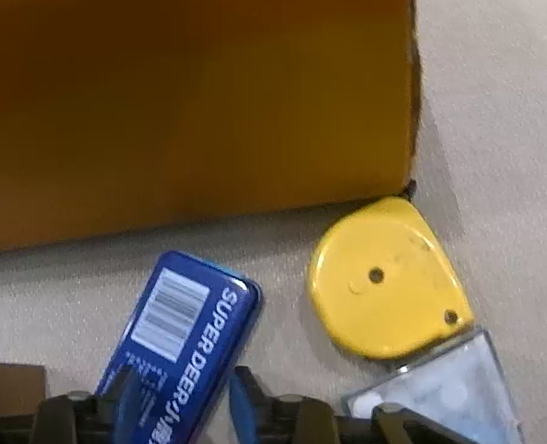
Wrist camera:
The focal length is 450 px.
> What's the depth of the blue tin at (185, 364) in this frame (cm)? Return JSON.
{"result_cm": 15.7}
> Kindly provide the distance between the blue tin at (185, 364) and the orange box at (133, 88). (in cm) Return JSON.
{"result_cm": 9.5}
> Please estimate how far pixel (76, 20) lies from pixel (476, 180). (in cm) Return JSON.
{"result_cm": 16.1}
